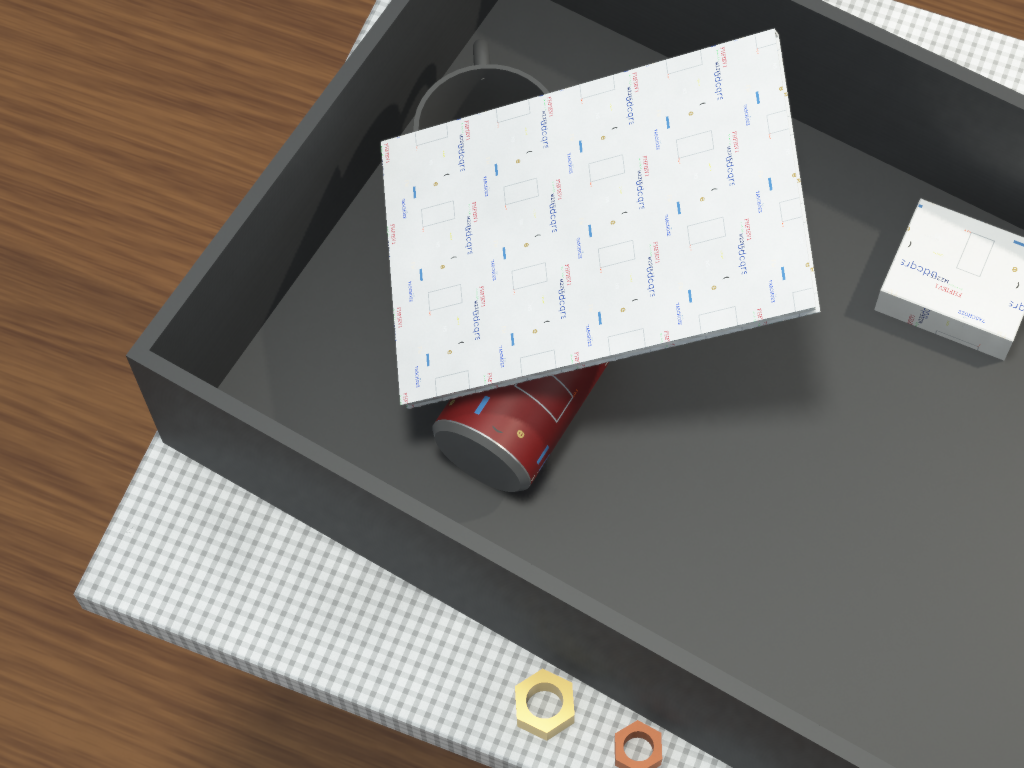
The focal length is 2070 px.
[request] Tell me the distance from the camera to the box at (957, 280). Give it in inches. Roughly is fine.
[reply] approx. 49 inches
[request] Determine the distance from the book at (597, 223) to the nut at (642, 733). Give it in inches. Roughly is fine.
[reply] approx. 11 inches
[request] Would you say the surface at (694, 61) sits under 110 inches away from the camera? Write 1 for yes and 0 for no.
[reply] 1
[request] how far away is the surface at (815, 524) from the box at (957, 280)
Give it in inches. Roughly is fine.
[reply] approx. 7 inches
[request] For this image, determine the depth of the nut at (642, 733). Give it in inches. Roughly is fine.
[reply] approx. 45 inches
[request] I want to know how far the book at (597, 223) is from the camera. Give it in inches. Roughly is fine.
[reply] approx. 45 inches
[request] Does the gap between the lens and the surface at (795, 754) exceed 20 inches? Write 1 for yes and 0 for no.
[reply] 1
